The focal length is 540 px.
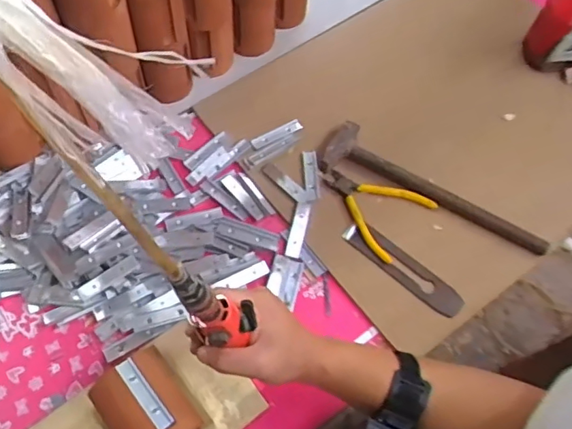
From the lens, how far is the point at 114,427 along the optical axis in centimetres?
53.0

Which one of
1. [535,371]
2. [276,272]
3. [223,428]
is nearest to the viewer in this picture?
[223,428]

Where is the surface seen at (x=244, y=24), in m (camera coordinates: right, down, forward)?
(-0.061, -0.275, 0.774)

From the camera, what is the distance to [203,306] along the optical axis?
0.424m

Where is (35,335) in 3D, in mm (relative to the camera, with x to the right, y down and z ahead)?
(-305, 147, 633)

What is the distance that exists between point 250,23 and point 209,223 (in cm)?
30.6

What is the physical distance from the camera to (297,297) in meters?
0.675

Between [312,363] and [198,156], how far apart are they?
354 mm

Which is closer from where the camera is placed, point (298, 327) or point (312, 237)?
point (298, 327)

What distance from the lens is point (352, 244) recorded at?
0.697m

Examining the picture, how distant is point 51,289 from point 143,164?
0.678ft

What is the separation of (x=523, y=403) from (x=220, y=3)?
0.587m

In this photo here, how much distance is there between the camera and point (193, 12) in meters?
0.696

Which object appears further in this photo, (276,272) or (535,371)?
(535,371)

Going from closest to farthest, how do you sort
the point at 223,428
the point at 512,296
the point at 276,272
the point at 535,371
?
1. the point at 223,428
2. the point at 276,272
3. the point at 535,371
4. the point at 512,296

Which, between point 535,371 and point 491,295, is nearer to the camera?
point 491,295

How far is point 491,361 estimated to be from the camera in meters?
1.219

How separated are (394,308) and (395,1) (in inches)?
22.70

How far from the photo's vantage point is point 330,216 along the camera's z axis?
71.1cm

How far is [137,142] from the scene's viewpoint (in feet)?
2.408

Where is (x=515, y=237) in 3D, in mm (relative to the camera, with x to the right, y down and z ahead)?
(287, 29, 693)

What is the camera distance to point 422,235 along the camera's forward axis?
2.390ft

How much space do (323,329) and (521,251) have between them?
264 millimetres
